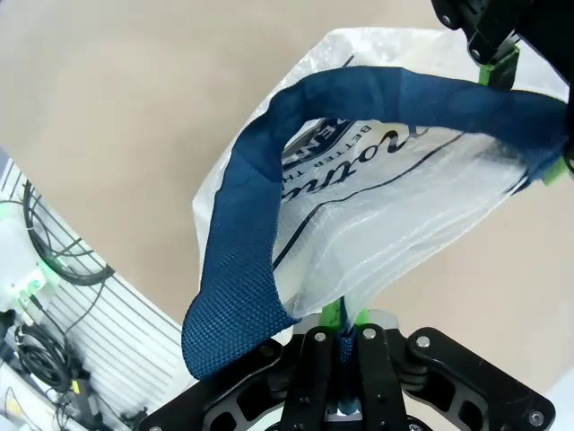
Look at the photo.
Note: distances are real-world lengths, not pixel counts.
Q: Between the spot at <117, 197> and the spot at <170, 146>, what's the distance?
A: 9.0 centimeters
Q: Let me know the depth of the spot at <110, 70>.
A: 31.1 centimeters
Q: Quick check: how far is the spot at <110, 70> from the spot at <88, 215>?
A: 17.6 centimeters
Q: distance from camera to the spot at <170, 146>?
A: 33.6 centimeters
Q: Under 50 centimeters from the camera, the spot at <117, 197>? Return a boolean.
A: True
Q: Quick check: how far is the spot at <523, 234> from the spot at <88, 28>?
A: 61.4 centimeters
